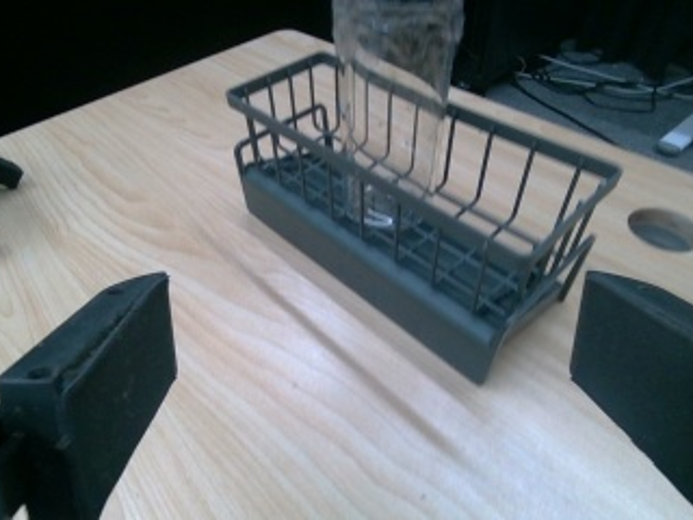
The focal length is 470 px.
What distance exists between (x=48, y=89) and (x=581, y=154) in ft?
5.52

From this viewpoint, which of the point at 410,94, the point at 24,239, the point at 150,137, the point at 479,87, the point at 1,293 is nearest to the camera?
the point at 410,94

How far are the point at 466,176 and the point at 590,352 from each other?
340 millimetres

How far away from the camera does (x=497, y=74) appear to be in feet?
5.97

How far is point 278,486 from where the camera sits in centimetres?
23.5

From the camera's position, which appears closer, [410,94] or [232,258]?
[410,94]

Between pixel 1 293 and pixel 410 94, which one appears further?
pixel 1 293

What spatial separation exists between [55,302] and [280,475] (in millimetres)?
209

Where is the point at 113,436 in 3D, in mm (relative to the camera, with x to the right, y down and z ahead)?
(-35, 27, 69)

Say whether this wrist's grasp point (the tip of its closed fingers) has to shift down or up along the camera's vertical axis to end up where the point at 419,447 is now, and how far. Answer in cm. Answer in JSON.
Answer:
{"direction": "down", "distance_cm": 9.2}

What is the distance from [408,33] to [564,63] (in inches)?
79.00

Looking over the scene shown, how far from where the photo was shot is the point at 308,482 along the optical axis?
236 mm

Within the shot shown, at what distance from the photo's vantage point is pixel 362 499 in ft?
0.76

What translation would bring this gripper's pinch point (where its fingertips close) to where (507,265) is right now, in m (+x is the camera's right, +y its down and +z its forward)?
(0.066, -0.004, 0.094)

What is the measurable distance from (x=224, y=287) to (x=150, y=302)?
255 mm

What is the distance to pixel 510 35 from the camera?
5.756 ft

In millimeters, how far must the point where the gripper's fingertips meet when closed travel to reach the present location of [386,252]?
182

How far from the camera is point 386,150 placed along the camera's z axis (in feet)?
0.86

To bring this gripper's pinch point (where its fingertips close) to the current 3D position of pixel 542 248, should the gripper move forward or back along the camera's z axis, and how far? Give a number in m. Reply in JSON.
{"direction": "forward", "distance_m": 0.092}

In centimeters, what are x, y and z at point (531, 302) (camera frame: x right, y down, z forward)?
(9.3, 2.1, 24.1)

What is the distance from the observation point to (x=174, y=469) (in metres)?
0.24

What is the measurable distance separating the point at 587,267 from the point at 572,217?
0.442 feet

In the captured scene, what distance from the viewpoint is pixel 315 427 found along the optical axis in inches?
10.09

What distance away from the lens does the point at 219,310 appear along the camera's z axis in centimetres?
31.5

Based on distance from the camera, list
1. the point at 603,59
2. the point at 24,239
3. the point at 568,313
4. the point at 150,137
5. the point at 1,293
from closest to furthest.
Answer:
the point at 568,313
the point at 1,293
the point at 24,239
the point at 150,137
the point at 603,59

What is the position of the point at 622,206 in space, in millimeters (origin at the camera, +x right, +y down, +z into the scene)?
(218, -42, 381)

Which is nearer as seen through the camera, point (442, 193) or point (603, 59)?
point (442, 193)
